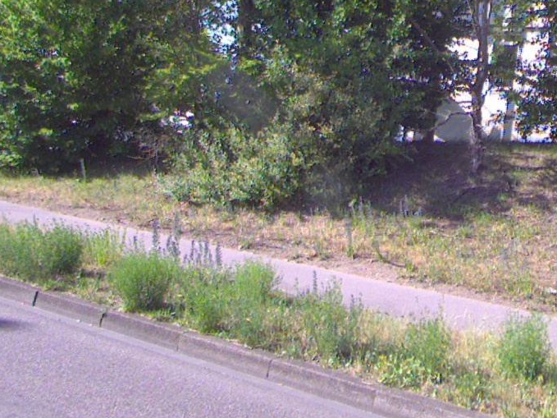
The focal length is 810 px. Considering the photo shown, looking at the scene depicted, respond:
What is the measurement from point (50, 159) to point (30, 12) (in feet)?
9.91

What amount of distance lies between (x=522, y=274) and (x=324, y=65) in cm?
576

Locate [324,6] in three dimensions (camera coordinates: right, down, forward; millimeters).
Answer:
(990, -4064, 17007)

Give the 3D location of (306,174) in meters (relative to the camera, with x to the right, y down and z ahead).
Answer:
(0.51, -0.59, 14.38)

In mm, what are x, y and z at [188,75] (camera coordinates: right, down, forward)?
(-1546, -2280, 14840)

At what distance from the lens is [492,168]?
14096 mm

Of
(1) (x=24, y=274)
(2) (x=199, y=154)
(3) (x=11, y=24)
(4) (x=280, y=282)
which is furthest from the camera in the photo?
(3) (x=11, y=24)

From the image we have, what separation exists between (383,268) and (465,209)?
7.95 ft

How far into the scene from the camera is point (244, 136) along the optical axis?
1489cm

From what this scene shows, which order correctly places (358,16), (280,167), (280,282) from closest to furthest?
(280,282), (280,167), (358,16)

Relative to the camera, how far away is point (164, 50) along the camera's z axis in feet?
51.1

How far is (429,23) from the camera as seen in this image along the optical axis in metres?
17.7

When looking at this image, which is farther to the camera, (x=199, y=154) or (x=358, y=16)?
(x=358, y=16)

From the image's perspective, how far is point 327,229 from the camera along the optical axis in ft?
42.5

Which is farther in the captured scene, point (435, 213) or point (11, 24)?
point (11, 24)

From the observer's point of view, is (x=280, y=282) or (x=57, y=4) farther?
(x=57, y=4)

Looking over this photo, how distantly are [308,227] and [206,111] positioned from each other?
376 centimetres

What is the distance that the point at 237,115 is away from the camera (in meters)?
15.2

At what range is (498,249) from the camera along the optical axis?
37.2ft

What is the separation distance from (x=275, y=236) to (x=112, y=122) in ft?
20.3

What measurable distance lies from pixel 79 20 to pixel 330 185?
6.78m

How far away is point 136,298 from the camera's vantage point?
7724 millimetres

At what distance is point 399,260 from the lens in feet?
36.9
